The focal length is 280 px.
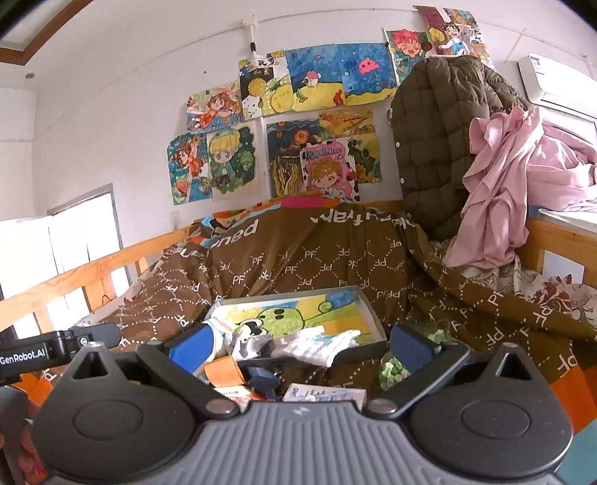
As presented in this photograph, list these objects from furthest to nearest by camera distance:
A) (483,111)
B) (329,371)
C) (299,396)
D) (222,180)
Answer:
(222,180) > (483,111) > (329,371) > (299,396)

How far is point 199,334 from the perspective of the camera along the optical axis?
117 millimetres

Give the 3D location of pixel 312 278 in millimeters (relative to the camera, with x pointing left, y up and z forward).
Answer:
(-28, -50, 745)

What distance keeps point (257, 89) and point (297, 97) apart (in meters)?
0.213

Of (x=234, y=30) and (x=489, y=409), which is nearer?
(x=489, y=409)

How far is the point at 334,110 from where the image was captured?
3.899 feet

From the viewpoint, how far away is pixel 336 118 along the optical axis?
3.927 feet

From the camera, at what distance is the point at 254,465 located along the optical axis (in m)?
0.037

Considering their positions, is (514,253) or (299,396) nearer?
(299,396)

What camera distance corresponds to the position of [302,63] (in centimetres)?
114.0

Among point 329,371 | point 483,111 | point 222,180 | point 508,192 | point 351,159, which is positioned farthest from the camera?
point 222,180

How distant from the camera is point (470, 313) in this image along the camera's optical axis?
0.431 meters

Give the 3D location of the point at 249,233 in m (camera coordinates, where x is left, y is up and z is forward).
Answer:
(0.176, 0.086, 0.906)

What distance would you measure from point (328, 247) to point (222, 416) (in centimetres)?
77.2

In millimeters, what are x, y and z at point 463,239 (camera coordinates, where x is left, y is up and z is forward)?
(-384, 48, 580)

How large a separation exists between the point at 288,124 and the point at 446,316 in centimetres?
113.6

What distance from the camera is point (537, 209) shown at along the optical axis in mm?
435

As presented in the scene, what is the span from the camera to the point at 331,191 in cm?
127.5

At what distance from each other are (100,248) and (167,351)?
205.1 cm

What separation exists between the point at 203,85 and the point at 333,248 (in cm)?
117.8

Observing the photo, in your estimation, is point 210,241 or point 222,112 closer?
point 210,241

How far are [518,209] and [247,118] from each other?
1.235 m

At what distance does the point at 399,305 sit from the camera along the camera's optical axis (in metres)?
0.552
